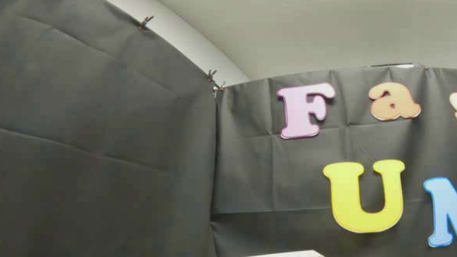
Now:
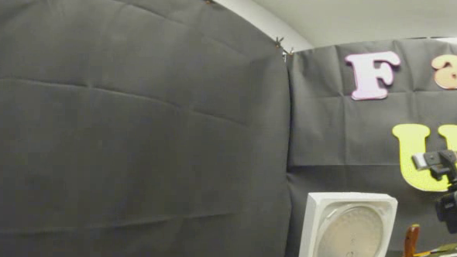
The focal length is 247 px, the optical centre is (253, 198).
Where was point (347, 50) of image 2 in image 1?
[280, 84]
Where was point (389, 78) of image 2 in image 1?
[322, 113]
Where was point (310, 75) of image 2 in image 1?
[239, 112]
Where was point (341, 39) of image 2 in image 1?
[276, 71]
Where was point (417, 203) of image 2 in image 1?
[352, 246]
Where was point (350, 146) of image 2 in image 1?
[278, 190]
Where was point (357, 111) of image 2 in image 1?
[286, 152]
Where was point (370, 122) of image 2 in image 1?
[300, 163]
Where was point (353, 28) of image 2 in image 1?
[293, 57]
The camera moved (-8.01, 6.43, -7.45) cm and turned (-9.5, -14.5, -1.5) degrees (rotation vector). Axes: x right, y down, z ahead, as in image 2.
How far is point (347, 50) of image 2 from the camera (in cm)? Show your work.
Match in image 1: (280, 84)
Lens distortion: too large to triangulate
Depth by eye ≈ 111.8 cm
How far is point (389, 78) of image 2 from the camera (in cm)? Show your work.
Match in image 1: (322, 113)
Lens distortion: too large to triangulate
Depth by eye ≈ 98.0 cm
